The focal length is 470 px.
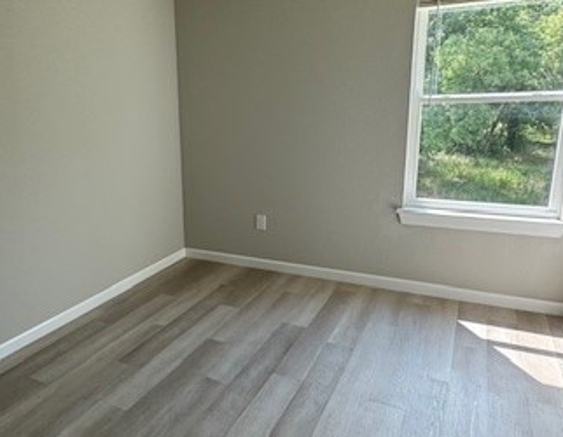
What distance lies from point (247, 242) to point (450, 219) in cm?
151

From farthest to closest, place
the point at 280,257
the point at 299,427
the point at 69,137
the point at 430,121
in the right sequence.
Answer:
the point at 280,257
the point at 430,121
the point at 69,137
the point at 299,427

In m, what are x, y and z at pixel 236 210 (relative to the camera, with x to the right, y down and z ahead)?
(-0.39, -0.07, 3.76)

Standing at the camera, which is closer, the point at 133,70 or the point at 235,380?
the point at 235,380

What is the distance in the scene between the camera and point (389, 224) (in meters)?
3.33

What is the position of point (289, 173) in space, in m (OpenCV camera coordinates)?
(0.03, -0.34, 3.51)

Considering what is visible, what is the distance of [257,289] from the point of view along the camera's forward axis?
11.1 ft

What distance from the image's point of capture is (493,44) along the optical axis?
2909mm

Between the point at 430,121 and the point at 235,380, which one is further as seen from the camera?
the point at 430,121

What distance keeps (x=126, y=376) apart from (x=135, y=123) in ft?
5.83

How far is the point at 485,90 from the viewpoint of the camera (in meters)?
2.98

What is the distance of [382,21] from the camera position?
302 centimetres

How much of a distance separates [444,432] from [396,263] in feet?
4.82

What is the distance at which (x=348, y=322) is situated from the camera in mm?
2919

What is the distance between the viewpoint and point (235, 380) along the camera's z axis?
7.52ft

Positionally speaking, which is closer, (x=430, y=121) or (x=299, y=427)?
(x=299, y=427)

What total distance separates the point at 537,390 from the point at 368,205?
1.46m

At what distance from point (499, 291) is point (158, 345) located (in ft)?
7.12

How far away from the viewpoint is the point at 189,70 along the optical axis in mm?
3582

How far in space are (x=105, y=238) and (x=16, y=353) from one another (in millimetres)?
923

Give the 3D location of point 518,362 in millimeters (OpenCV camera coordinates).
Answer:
(1174, 730, 2561)

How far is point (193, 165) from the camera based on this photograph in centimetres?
379

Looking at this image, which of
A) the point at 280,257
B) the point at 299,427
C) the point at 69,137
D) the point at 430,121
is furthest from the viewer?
the point at 280,257
